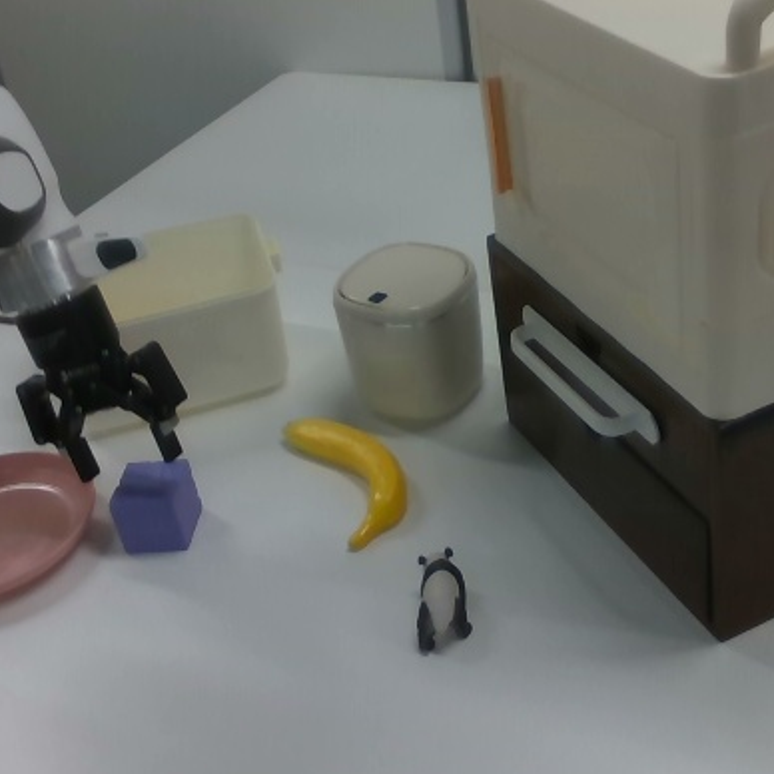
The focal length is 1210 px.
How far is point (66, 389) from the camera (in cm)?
104.8
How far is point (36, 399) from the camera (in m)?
1.07
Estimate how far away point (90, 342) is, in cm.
102.1
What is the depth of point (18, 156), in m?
0.94
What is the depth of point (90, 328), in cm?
102.2
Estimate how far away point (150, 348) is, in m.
1.03
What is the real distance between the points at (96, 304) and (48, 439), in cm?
14.3
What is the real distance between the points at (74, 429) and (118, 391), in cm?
8.4
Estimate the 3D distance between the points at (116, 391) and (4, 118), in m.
0.24
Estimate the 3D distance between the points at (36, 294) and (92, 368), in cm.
8.4
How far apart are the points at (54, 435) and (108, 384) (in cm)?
9.0
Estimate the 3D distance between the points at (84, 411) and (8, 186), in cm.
23.0
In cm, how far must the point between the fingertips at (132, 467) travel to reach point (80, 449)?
5.2
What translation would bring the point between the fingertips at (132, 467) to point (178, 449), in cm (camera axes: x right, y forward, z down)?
4.6, -2.5, -1.8
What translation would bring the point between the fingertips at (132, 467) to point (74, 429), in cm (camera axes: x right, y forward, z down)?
-5.5, 1.0, -3.3
